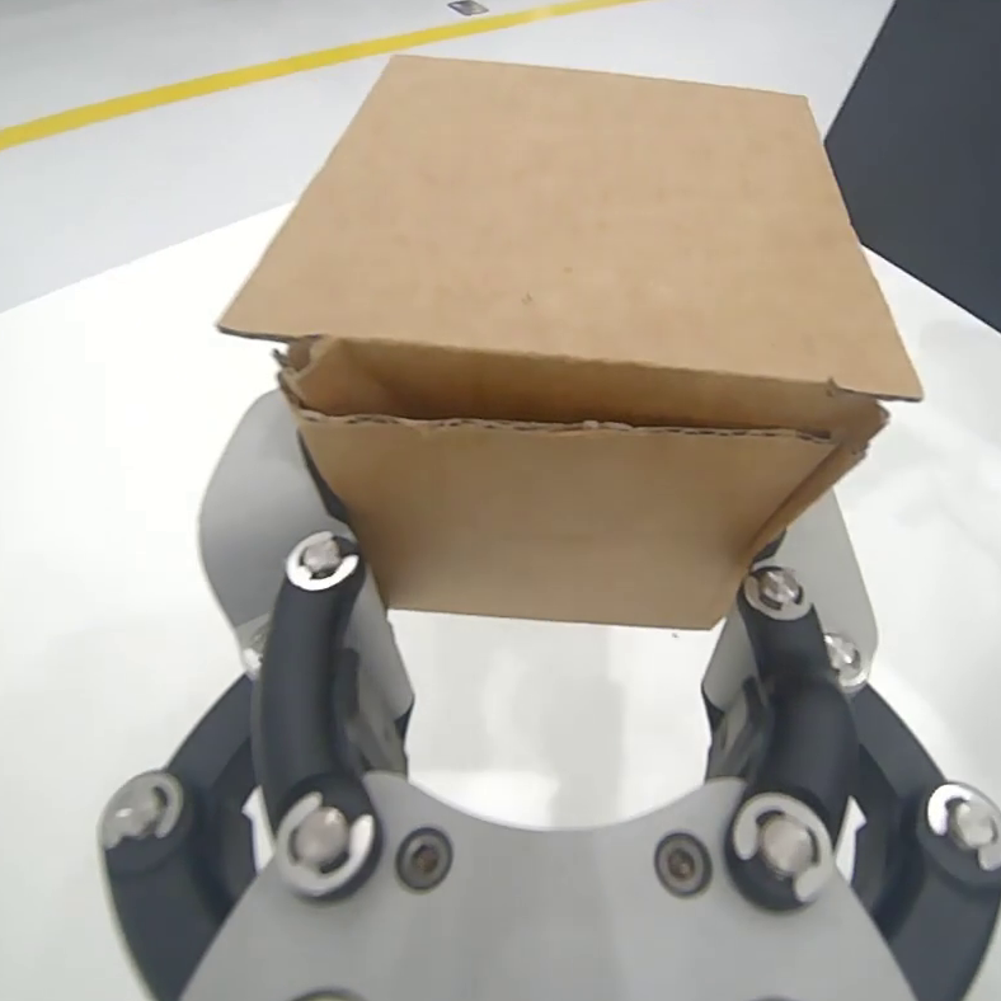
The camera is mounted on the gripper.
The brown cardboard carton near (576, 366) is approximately 8.5 cm in width.
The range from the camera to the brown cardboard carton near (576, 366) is 7.3 cm.
